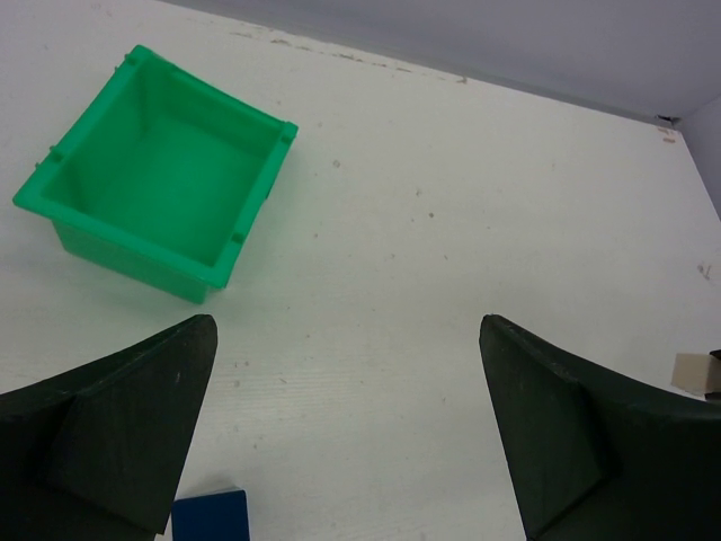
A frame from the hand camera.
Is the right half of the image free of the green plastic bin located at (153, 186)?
yes
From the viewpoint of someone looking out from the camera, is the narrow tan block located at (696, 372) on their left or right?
right
